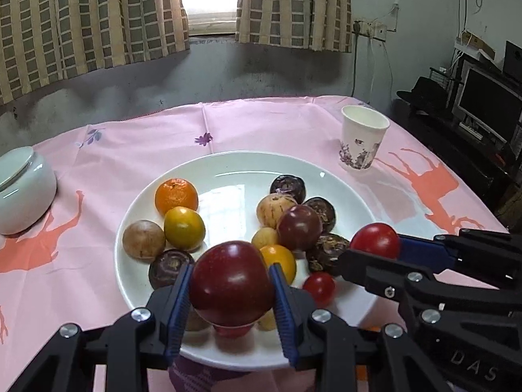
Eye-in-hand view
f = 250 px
**Question:** Based on this photo, what's the distance between the white plate @ (311,169) and the dark red fruit @ (232,282) in inches? No need to be exact. Return JSON.
**Answer:** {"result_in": 9}

**Question:** Would a ruler show the dark red fruit as wider than 2 inches? Return JSON.
**Answer:** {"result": false}

